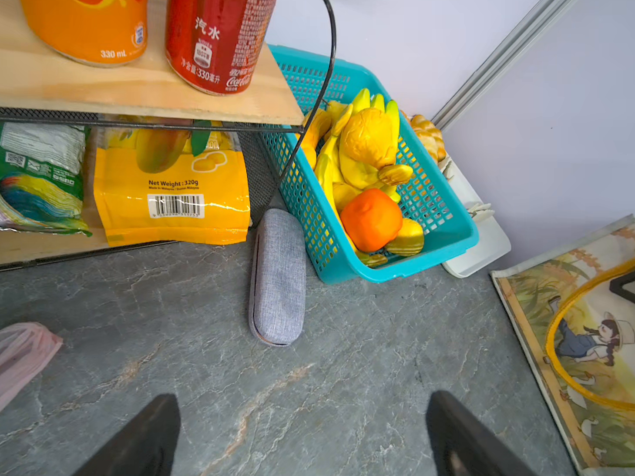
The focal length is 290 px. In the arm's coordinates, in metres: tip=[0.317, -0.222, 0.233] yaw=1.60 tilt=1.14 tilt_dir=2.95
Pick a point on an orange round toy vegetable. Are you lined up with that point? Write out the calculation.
Orange round toy vegetable: at (372, 216)
Spot straight below the gripper: (187, 449)
Gap right in the image ~ 0.158 m
Gap up in the image ~ 0.220 m
Image right, in the arm's axes = (cos(yaw), sin(yaw)) = (cos(1.60), sin(1.60)) = (-0.029, 1.000)
Image up, in the arm's axes = (-sin(yaw), cos(yaw)) = (-1.000, -0.029)
Move = gap right * image right + gap up * image up = 0.158 * (-0.029, 1.000) + 0.220 * (-1.000, -0.029) = (-0.225, 0.152) m
Goal = tip + move = (0.317, -0.222) + (-0.225, 0.152) = (0.092, -0.070) m
Distance to move = sqrt((-0.225)**2 + 0.152**2) = 0.272 m
Lined up (within 0.02 m)? 0.272 >= 0.02, so no
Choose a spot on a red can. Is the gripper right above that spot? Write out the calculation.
Red can: at (218, 18)
Spot straight below the gripper: (187, 449)
Gap right in the image ~ -0.057 m (measured parallel to the ground, though from here the point appears right of the landing spot)
Gap up in the image ~ 0.196 m
Image right, in the arm's axes = (cos(yaw), sin(yaw)) = (cos(1.60), sin(1.60)) = (-0.029, 1.000)
Image up, in the arm's axes = (-sin(yaw), cos(yaw)) = (-1.000, -0.029)
Move = gap right * image right + gap up * image up = -0.057 * (-0.029, 1.000) + 0.196 * (-1.000, -0.029) = (-0.194, -0.063) m
Goal = tip + move = (0.317, -0.222) + (-0.194, -0.063) = (0.123, -0.285) m
Distance to move = sqrt((-0.194)**2 + (-0.063)**2) = 0.204 m
Lined up (within 0.02 m)? 0.204 >= 0.02, so no
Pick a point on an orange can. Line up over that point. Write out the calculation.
Orange can: at (90, 22)
Spot straight below the gripper: (187, 449)
Gap right in the image ~ -0.120 m
Gap up in the image ~ 0.177 m
Image right, in the arm's axes = (cos(yaw), sin(yaw)) = (cos(1.60), sin(1.60)) = (-0.029, 1.000)
Image up, in the arm's axes = (-sin(yaw), cos(yaw)) = (-1.000, -0.029)
Move = gap right * image right + gap up * image up = -0.120 * (-0.029, 1.000) + 0.177 * (-1.000, -0.029) = (-0.174, -0.125) m
Goal = tip + move = (0.317, -0.222) + (-0.174, -0.125) = (0.143, -0.347) m
Distance to move = sqrt((-0.174)**2 + (-0.125)**2) = 0.214 m
Lined up to begin with (within 0.02 m)? 0.214 >= 0.02, so no
